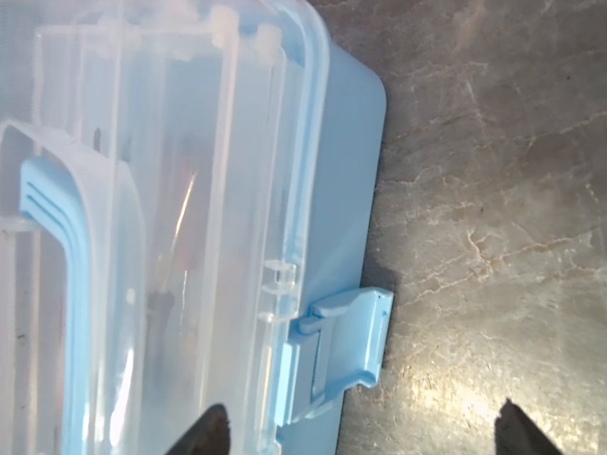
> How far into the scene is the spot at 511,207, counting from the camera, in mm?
157 millimeters
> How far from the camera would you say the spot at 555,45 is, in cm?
14.3 centimeters
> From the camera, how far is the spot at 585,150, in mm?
139 millimeters
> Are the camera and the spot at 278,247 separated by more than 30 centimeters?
no
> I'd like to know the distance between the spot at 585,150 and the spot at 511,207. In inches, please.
1.4 inches
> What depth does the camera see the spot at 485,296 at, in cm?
16.7 centimeters
